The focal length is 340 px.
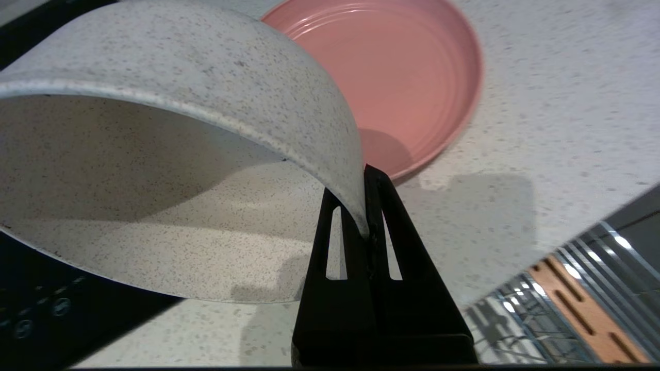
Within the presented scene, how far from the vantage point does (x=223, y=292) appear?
175 millimetres

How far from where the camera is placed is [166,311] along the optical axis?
247mm

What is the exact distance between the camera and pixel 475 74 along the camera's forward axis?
237 millimetres

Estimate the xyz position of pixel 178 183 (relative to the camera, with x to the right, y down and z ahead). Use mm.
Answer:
(-81, -3, 179)

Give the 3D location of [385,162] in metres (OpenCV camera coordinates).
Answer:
(0.040, -0.020, 0.245)

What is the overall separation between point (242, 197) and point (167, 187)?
0.128 ft

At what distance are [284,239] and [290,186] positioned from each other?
0.029 meters

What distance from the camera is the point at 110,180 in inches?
6.14

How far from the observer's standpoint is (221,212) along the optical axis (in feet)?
0.614

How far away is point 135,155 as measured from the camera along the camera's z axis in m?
0.162

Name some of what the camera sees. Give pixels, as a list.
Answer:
- countertop [542,103]
- bowl [180,129]
- plate [401,78]

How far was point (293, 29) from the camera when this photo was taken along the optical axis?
314mm

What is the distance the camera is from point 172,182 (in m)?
0.177
